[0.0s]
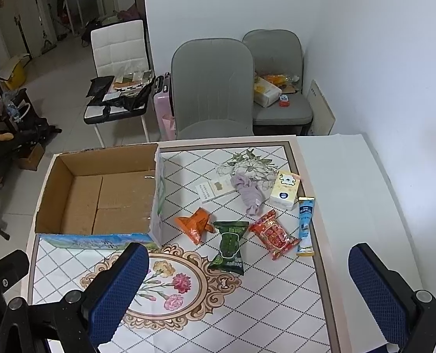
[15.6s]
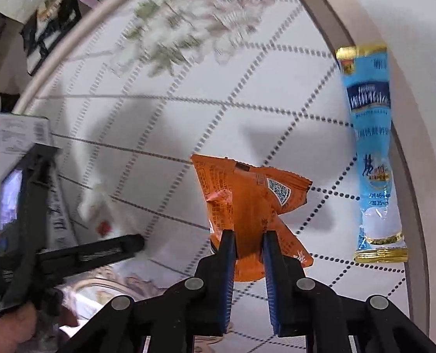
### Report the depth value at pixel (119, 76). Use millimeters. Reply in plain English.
Approximately 251 mm.

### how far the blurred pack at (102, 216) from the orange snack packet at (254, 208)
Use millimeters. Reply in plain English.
Around 234 mm.

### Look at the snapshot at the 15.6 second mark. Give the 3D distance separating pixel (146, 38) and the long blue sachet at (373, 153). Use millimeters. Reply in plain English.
approx 259 mm

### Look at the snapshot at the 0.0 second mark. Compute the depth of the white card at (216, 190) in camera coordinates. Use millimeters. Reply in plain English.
Looks like 646 mm.

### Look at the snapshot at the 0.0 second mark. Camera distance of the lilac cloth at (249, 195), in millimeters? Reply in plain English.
About 626 mm from the camera.

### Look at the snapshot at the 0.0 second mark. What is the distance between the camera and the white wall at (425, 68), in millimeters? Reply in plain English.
422 mm from the camera.

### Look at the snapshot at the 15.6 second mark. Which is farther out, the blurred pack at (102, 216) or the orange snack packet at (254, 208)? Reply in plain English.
the blurred pack

